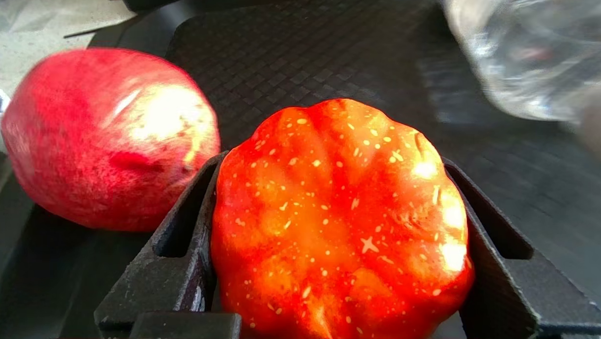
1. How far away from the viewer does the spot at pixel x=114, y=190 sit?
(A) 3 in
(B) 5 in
B
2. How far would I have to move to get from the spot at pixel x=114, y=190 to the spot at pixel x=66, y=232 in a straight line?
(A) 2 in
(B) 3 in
B
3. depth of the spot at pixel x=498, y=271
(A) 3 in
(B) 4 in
A
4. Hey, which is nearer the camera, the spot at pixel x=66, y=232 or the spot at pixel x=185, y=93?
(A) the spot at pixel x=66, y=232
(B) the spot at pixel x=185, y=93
B
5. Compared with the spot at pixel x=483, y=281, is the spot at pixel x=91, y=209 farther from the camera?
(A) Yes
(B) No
A
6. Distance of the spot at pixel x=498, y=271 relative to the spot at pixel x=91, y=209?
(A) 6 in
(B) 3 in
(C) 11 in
A
